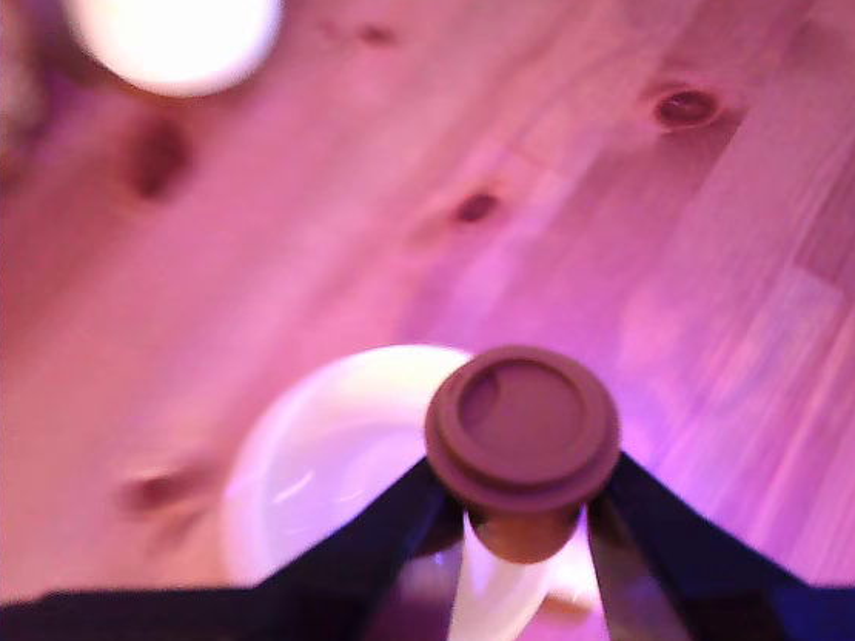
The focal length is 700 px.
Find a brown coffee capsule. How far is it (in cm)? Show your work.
Position in the image: (521, 432)
Edges: (424, 430), (618, 430)
Span in pixels = 618 - 424 = 194 px
Physical span: about 2.7 cm
Distance from the camera = focal length * physical span / span in pixels = 700 * 2.7 / 194 = 9.7 cm
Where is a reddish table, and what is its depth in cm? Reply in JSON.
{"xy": [735, 231], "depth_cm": 29.1}
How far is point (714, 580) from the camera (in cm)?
7.9
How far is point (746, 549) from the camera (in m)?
0.087
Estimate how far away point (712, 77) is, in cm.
32.1
